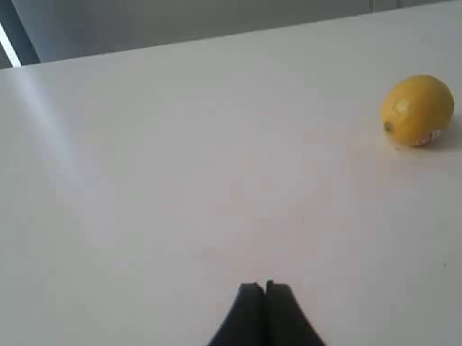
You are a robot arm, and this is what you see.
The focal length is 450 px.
Prompt: Is the lemon located at <417, 108> positioned less than 5in from the arm's fingertips? Write 1 for yes and 0 for no.
Response: 0

